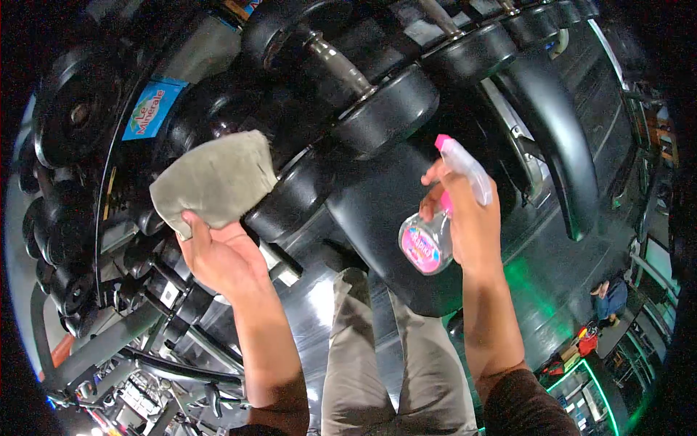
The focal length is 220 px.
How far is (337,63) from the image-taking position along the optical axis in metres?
0.266

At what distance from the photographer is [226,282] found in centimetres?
21.3

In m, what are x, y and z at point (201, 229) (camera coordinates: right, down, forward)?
(-0.168, 0.001, 0.219)

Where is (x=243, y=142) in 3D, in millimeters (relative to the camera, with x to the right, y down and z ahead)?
(-126, -106, 238)

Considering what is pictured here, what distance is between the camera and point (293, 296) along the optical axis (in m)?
1.145

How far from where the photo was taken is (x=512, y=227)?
90.9cm

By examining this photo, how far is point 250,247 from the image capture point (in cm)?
26.0

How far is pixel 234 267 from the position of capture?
0.217 m

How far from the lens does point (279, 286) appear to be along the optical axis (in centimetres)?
108.9

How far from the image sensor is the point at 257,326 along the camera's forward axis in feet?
0.785

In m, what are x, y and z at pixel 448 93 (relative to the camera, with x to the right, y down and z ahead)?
(0.359, -0.477, 0.616)

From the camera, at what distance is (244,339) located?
0.240m

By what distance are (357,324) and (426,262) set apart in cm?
49.6
